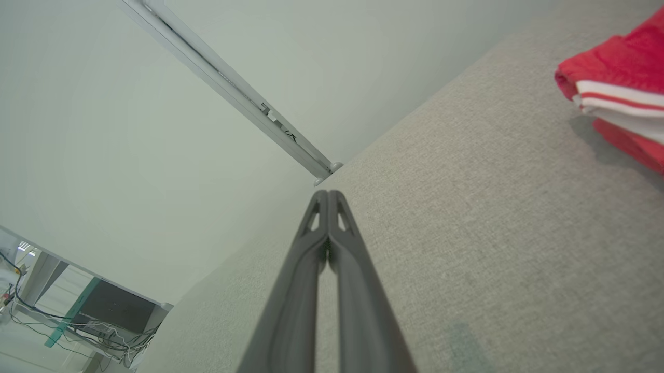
Depth of the dark panel located at 103,310 from the viewer? (Unit: inches) Answer in a sentence.
Answer:
Measured from the camera, the dark panel located at 103,310 is 65.9 inches away.
Of the two, the spot at 113,57 and the spot at 64,148, which is closest to the camera? Answer in a sentence.
Answer:
Out of the spot at 113,57 and the spot at 64,148, closest to the camera is the spot at 113,57.
How far away from the viewer does the spot at 539,335 sit? (Unit: inches) Answer in a sentence.
Answer:
The distance from the camera to the spot at 539,335 is 5.0 inches.
Distance of the spot at 425,135 from the lens? (Unit: inches) Answer in a sentence.
Answer:
The spot at 425,135 appears at a camera distance of 12.2 inches.
Along the viewing direction, how far away is the spot at 241,280? (Unit: inches) Answer in a sentence.
Answer:
From where the picture was taken, the spot at 241,280 is about 16.1 inches away.
Seen from the camera, which is farther off, the spot at 420,148 or the spot at 595,334? Answer in a sentence.
Answer:
As for the spot at 420,148 and the spot at 595,334, the farther away is the spot at 420,148.
